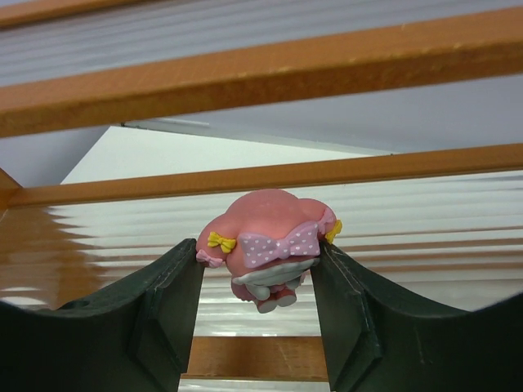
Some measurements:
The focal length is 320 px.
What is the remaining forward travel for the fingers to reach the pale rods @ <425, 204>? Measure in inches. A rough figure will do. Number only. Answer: 2
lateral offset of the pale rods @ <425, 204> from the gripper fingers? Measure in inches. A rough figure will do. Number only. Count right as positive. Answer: 4
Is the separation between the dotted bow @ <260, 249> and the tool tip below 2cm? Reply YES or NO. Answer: NO
